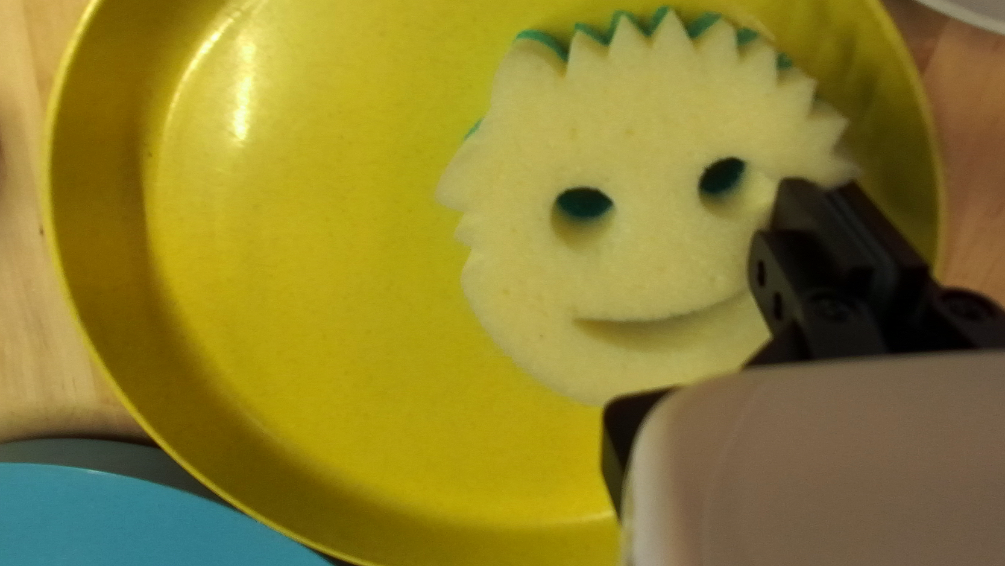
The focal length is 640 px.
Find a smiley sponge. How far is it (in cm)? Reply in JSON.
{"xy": [641, 144], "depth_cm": 14.7}
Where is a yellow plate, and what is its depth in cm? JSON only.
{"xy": [286, 289], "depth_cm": 21.0}
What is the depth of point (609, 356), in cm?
16.7
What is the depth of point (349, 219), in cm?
19.8
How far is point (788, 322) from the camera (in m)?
0.115
